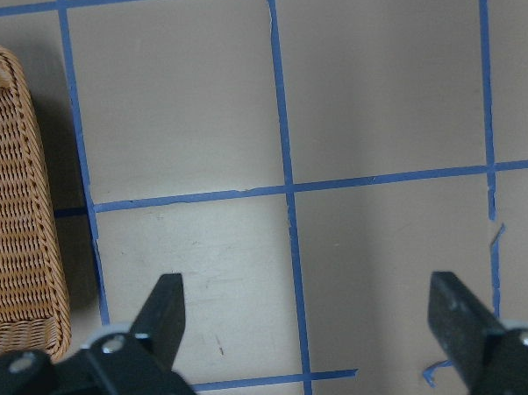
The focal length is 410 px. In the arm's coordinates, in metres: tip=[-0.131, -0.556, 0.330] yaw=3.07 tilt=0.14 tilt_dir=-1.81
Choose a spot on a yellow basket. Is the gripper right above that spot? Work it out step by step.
Yellow basket: pixel (28, 296)
Where the gripper would land: (287, 197)
Error right in the picture ≈ -0.301 m
Error up in the picture ≈ -0.108 m
Picture right, in the arm's axes = (cos(yaw), sin(yaw)) = (cos(3.07), sin(3.07)) = (-0.997, 0.072)
Picture up, in the arm's axes = (-sin(yaw), cos(yaw)) = (-0.072, -0.997)
Move = error right · picture right + error up · picture up = -0.301 · (-0.997, 0.072) + (-0.108) · (-0.072, -0.997) = (0.308, 0.086) m
New position = tip + move = (-0.131, -0.556) + (0.308, 0.086) = (0.177, -0.470) m
Distance to move = √(0.308² + 0.086²) = 0.320 m
Lined up (within 0.02 m)? 0.320 ≥ 0.02, so no
